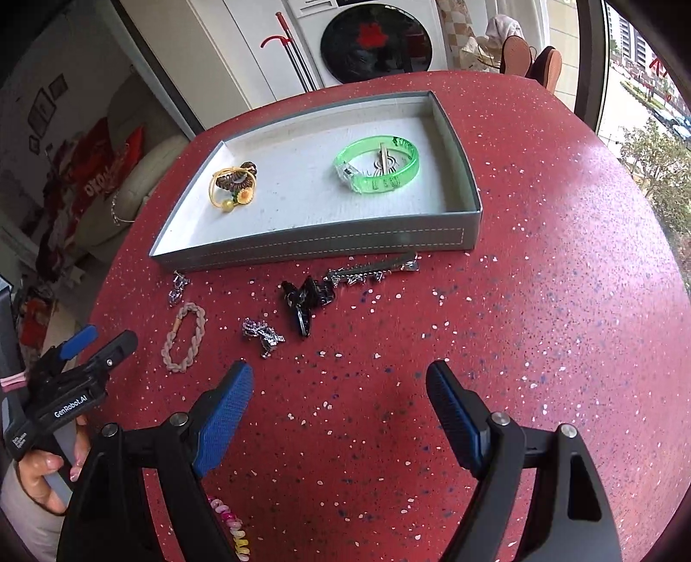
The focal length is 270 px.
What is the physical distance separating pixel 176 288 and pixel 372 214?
19.6cm

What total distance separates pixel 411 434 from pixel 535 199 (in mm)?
199

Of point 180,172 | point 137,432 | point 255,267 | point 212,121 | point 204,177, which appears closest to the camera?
point 137,432

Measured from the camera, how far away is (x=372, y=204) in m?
0.200

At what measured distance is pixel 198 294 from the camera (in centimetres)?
22.0

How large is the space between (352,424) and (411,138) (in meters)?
0.261

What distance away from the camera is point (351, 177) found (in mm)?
202

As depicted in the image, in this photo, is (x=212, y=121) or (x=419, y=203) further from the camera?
(x=212, y=121)

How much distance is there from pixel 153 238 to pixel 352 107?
1.060 feet

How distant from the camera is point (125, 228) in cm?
91.0

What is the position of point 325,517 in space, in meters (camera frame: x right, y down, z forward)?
(-0.007, 0.125, 0.111)

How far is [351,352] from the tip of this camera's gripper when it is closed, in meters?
0.027

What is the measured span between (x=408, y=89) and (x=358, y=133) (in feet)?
0.537

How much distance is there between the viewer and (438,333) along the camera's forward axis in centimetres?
14.4

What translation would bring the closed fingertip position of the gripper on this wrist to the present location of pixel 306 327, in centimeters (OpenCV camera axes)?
(-2.1, -1.6, 3.6)

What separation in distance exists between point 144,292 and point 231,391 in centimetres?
26.0

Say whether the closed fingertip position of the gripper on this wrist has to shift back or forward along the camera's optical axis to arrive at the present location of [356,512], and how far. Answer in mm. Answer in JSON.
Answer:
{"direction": "back", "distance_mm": 21}

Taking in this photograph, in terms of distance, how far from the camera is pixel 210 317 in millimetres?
201

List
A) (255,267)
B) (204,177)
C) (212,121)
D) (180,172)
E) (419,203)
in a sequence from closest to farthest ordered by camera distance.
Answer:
1. (419,203)
2. (255,267)
3. (204,177)
4. (180,172)
5. (212,121)

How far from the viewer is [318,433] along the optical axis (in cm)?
13.7

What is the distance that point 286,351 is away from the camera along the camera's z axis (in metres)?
0.168

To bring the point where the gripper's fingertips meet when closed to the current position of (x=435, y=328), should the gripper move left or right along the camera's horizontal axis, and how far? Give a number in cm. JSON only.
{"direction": "right", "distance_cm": 5.5}

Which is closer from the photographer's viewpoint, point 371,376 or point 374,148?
point 371,376

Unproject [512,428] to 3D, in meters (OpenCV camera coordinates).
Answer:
(0.054, 0.042, 0.062)

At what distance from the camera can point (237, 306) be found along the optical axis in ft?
0.648

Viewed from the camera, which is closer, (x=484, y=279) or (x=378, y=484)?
(x=378, y=484)

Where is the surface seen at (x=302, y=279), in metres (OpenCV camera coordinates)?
(-0.026, -0.011, 0.192)
